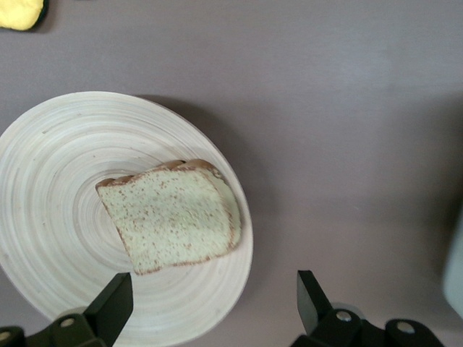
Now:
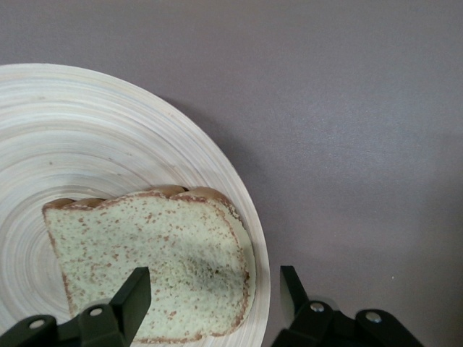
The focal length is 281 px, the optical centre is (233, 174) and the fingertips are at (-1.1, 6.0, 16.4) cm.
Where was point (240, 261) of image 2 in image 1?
[223, 206]
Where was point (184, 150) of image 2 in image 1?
[177, 135]
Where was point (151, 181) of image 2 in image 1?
[161, 159]
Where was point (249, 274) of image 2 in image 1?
[231, 214]
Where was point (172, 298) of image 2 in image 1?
[186, 235]
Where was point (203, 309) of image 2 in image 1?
[207, 240]
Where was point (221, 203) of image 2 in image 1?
[205, 169]
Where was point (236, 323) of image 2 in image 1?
[229, 247]
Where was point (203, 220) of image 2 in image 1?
[195, 182]
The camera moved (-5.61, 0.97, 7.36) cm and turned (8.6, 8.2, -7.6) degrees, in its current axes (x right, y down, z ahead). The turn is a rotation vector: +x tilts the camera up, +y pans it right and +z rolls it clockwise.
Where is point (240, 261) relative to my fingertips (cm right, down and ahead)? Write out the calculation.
Match in image 1: (223, 206)
Lens distortion: small
Without the rotation = (223, 206) rotated by (-8.6, -8.2, 7.6) degrees = (174, 246)
Disparity in x = 174 - 240 = -66 px
Pixels from centre = 174 - 233 = -59 px
Depth = (focal length · move right - pixels from centre · move ahead) / disparity = (281 · (-5.61) - (-59) · 7.36) / (-66) = (-1576.41 - (-434.24)) / (-66) = -1142.17 / (-66) = 17.3 cm
Right of the camera = (x - centre x) · depth / focal length = (240 - 233) · 17.3 / 281 = 0.4 cm
Down from the camera = (y - centre y) · depth / focal length = (261 - 174) · 17.3 / 281 = 5.4 cm
Offset = (right, down, depth) - fingertips = (0.4, 5.4, 17.3) - (-1.1, 6.0, 16.4) = (1.5, -0.6, 0.9) cm
Between the fingers? maybe
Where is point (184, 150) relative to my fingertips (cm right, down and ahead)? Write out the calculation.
Match in image 1: (177, 135)
Lens distortion: small
Without the rotation = (177, 135) rotated by (-8.6, -8.2, 7.6) degrees = (138, 167)
Disparity in x = 138 - 184 = -46 px
Pixels from centre = 138 - 233 = -95 px
Depth = (focal length · move right - pixels from centre · move ahead) / disparity = (281 · (-5.61) - (-95) · 7.36) / (-46) = (-1576.41 - (-699.2)) / (-46) = -877.21 / (-46) = 19.1 cm
Right of the camera = (x - centre x) · depth / focal length = (184 - 233) · 19.1 / 281 = -3.3 cm
Down from the camera = (y - centre y) · depth / focal length = (150 - 174) · 19.1 / 281 = -1.6 cm
Offset = (right, down, depth) - fingertips = (-3.3, -1.6, 19.1) - (-1.1, 6.0, 16.4) = (-2.2, -7.6, 2.7) cm
Between the fingers? no
